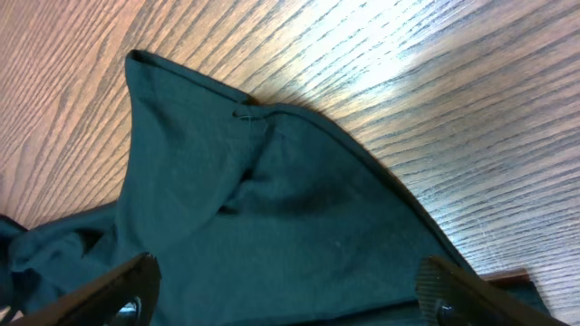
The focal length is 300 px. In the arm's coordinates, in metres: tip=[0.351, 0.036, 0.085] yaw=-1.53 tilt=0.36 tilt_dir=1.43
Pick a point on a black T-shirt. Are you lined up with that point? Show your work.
Black T-shirt: at (271, 236)
Spot straight below the gripper: (342, 168)
Error right in the image ≈ -0.048 m
Error up in the image ≈ -0.061 m
Image right, in the arm's axes = (cos(yaw), sin(yaw)) = (cos(-1.53), sin(-1.53)) = (0.041, -0.999)
Image up, in the arm's axes = (-sin(yaw), cos(yaw)) = (0.999, 0.041)
Move = error right × image right + error up × image up = -0.048 × (0.041, -0.999) + (-0.061) × (0.999, 0.041) = (-0.063, 0.045) m
Target = tip + move = (0.351, 0.036) + (-0.063, 0.045) = (0.288, 0.081) m
Distance to move = √((-0.063)² + 0.045²) = 0.077 m
Lined up (within 0.02 m)? 0.077 ≥ 0.02, so no
